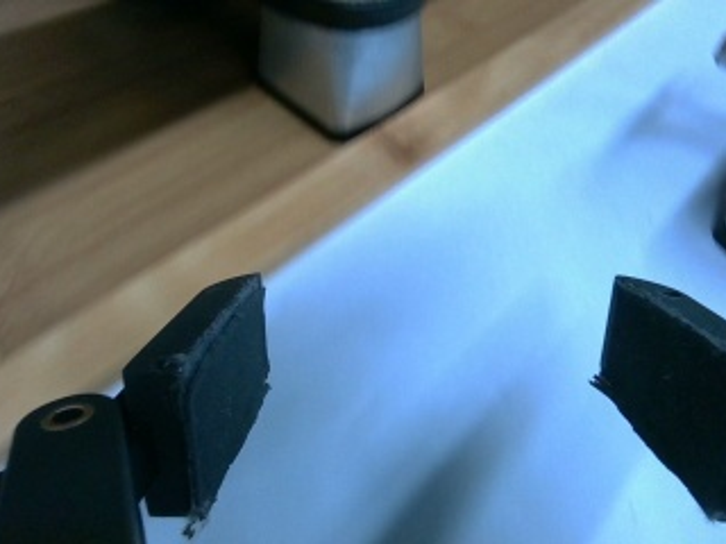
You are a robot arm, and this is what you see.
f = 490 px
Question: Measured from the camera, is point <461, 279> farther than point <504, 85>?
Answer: no

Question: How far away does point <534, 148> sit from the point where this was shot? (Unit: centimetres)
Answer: I'd estimate 19.6 centimetres.

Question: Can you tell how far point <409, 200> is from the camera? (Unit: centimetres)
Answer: The camera is 18.0 centimetres from point <409, 200>.

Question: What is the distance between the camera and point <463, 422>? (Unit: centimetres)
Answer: Depth: 13.8 centimetres.

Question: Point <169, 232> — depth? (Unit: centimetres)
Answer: That's 16.2 centimetres.

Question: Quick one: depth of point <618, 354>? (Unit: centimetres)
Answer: 9.0 centimetres.

